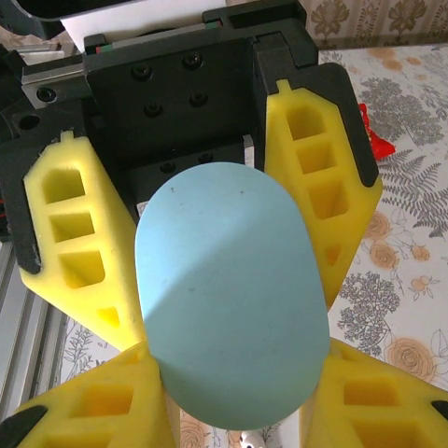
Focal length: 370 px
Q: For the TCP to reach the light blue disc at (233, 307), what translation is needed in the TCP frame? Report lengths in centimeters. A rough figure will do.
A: left 0, up 2 and back 1
